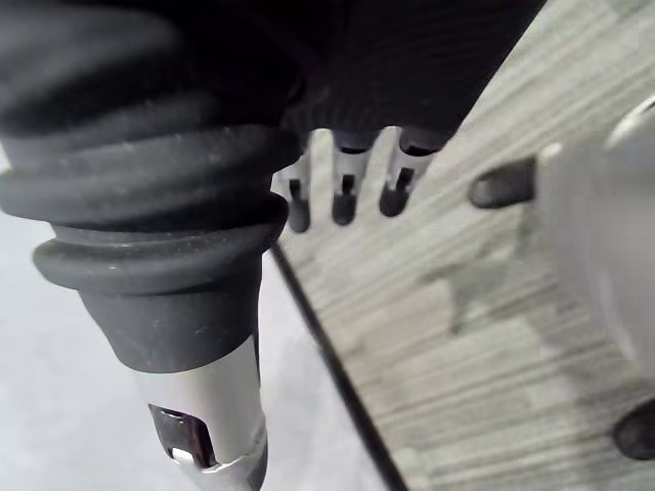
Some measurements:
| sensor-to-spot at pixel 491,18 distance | 0.061 m. |
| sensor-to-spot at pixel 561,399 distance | 0.477 m. |
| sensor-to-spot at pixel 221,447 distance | 0.071 m. |
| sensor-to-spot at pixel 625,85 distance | 0.424 m. |
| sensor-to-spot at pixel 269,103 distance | 0.053 m. |
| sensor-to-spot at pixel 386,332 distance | 0.627 m. |
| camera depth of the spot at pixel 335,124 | 0.100 m. |
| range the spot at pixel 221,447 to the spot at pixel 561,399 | 0.592 m. |
